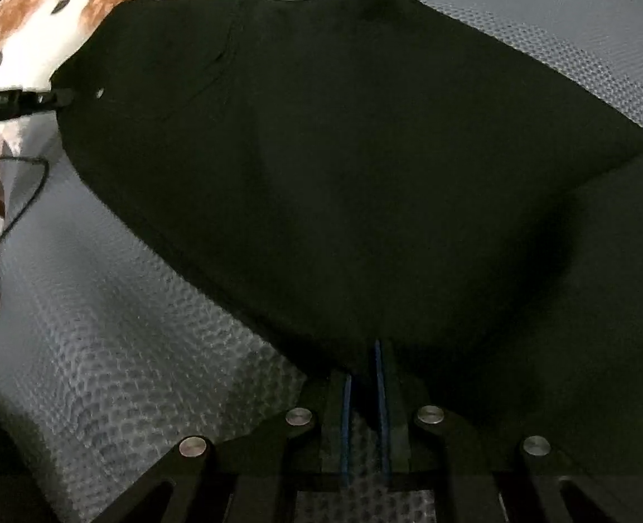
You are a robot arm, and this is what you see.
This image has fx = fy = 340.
camera-to-point at (x=249, y=11) minus camera-to-point at (x=325, y=233)? Report lengths in centimetres.
=> 6.1 centimetres
What's the depth to the point at (x=439, y=182)? Report lengths in centimetres.
=> 13.6 centimetres
How far into the scene is the point at (x=359, y=142), counting from the camera? Report lengths in centimetres.
=> 14.8 centimetres
Depth estimate for the point at (x=166, y=305), please. Report lengths in centimetres.
=> 15.0 centimetres
Is it more than 7 centimetres from the camera to the point at (x=530, y=228)?
=> yes
